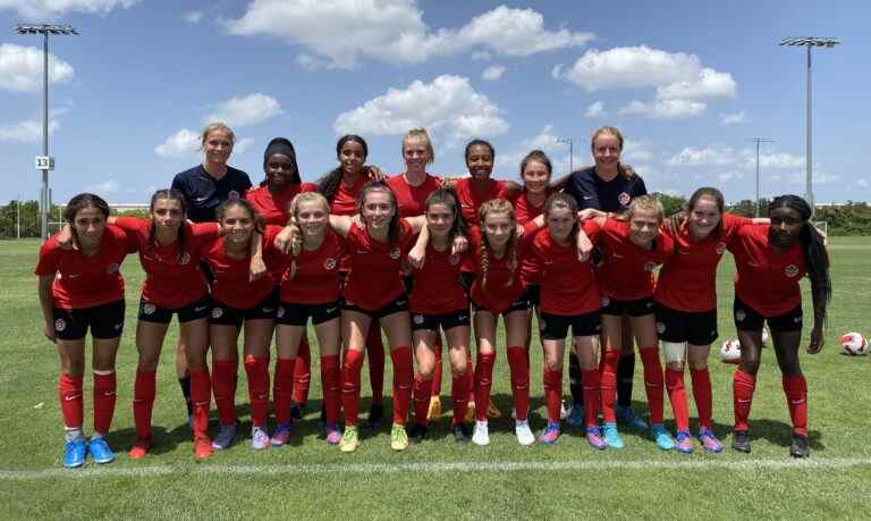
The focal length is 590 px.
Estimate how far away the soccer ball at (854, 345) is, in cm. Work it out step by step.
Endpoints: (839, 344), (868, 344)
Real size ~ 30.4 cm
Size in pixels = 868 - 839 = 29 px
Distance from the camera = focal length * real size / size in pixels = 590 * 30.4 / 29 = 618.5 cm
